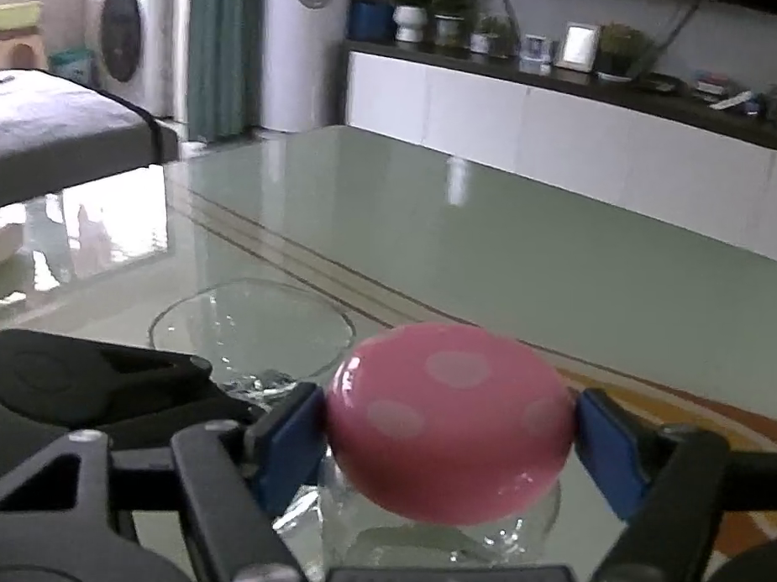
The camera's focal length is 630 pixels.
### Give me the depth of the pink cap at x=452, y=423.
around 12.1 cm

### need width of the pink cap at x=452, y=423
around 5.2 cm

